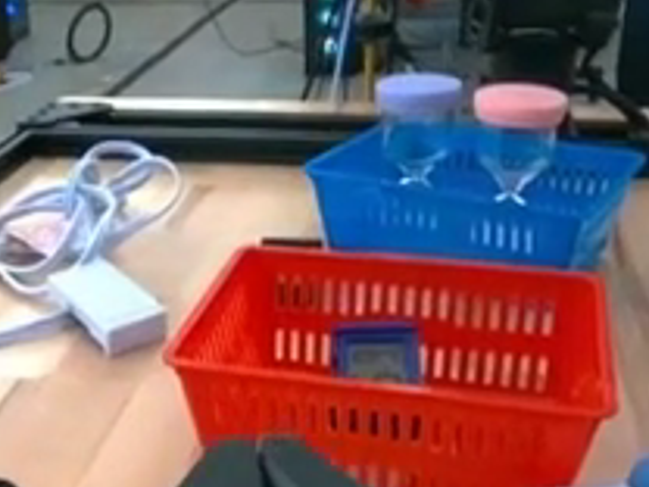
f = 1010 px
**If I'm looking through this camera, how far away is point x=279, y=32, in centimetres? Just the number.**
505.4

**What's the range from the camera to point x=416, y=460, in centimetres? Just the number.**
35.6

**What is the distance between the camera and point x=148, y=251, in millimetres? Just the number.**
595

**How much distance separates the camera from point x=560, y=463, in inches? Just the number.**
13.5

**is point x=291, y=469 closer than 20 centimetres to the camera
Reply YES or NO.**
YES

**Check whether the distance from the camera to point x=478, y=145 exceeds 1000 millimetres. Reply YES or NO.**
NO

